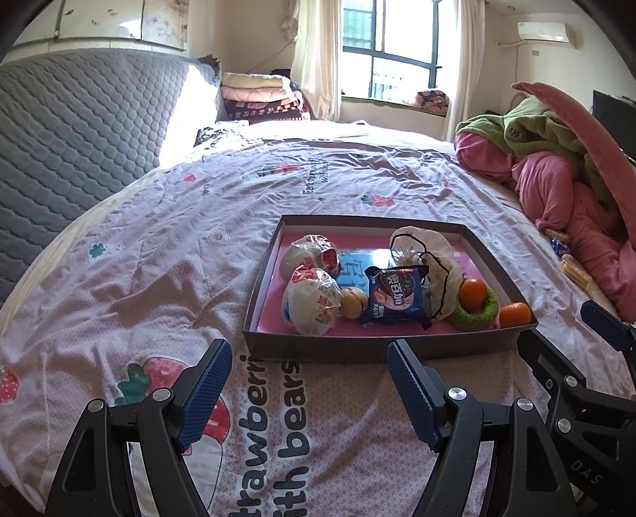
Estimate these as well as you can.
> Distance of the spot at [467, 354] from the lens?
The camera is 205 mm from the spot at [467, 354].
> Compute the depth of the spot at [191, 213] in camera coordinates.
417 mm or so.
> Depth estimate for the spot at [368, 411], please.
It's 163 mm away.
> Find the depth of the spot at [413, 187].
The spot at [413, 187] sits about 591 mm away.
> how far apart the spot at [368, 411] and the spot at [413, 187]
About 559 mm, straight-line.
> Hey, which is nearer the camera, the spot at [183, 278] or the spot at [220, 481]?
the spot at [220, 481]
